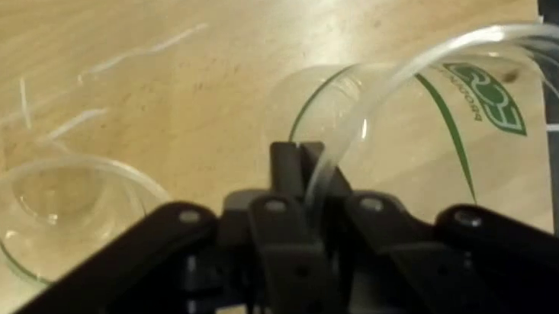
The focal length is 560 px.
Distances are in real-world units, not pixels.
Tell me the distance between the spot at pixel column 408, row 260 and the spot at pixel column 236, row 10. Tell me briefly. My estimate is 9 inches.
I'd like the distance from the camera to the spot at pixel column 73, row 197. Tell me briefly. Close to 12 inches.
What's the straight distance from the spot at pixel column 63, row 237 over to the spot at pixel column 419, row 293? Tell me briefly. The distance is about 10 inches.
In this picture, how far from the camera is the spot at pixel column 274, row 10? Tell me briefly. I'd estimate 12 inches.
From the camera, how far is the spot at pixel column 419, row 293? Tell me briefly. Approximately 4 inches.
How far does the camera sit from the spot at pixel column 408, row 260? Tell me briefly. That's 4 inches.
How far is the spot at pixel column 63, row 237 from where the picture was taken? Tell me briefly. Around 12 inches.
